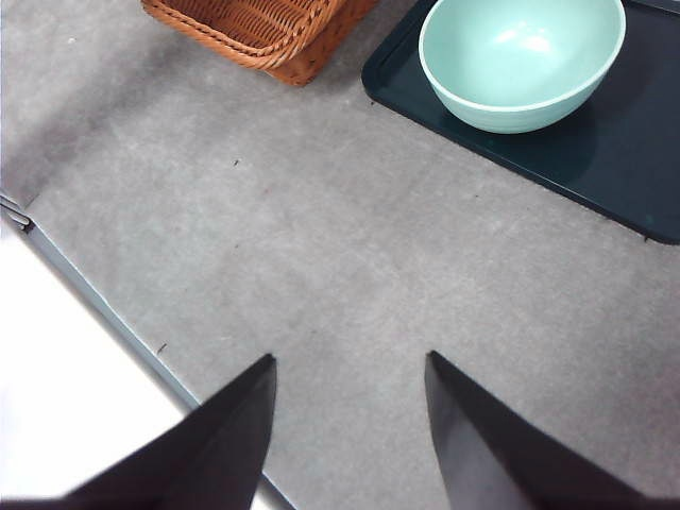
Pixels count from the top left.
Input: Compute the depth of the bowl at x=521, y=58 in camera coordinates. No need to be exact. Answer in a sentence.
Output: I'd estimate 350 mm.
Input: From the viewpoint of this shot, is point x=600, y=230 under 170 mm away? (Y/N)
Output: N
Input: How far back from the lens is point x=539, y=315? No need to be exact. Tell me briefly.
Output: Estimated at 287 mm.
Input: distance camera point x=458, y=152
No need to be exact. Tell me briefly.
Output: Depth: 345 mm.
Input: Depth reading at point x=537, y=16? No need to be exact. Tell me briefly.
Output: Maybe 340 mm.
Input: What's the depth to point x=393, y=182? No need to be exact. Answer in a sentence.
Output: The depth is 349 mm.
